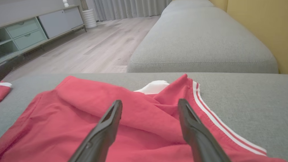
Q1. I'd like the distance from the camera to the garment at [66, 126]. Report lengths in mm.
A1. Looks like 237mm.

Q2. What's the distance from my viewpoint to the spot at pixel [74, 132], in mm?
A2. 205mm from the camera.

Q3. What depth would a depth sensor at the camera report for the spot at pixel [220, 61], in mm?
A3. Its depth is about 467mm.

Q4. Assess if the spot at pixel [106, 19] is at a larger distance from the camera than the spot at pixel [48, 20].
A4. yes

